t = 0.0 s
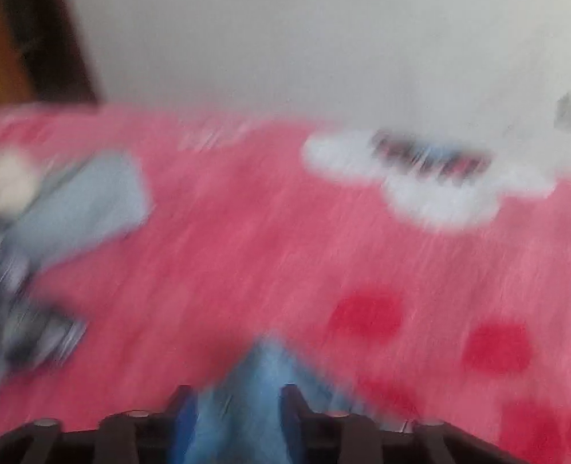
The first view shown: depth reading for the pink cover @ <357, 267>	19.6 centimeters
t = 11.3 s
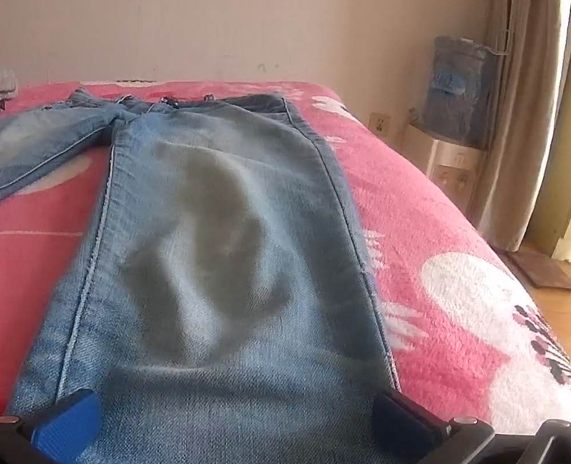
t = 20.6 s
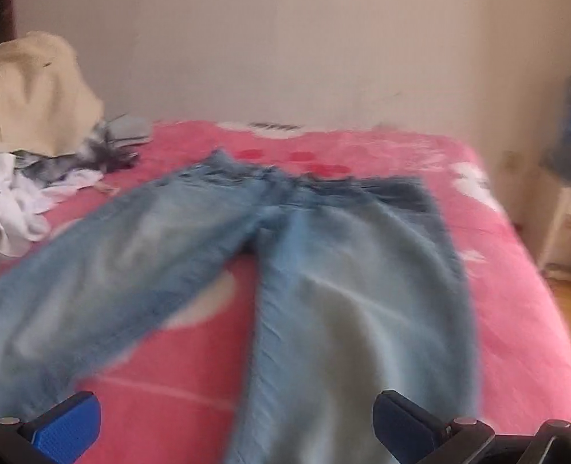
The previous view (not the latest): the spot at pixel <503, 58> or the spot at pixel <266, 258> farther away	The spot at pixel <503, 58>
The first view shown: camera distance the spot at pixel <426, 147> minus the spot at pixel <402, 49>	-64.1 centimeters
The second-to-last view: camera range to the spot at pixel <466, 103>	137.5 centimeters
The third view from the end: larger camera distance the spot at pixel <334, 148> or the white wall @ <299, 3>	The white wall @ <299, 3>
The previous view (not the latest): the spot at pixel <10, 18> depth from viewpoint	119.5 centimeters
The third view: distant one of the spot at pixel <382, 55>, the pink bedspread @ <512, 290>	The spot at pixel <382, 55>
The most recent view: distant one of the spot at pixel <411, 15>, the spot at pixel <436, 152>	The spot at pixel <411, 15>
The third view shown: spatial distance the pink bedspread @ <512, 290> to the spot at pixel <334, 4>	117.1 centimeters
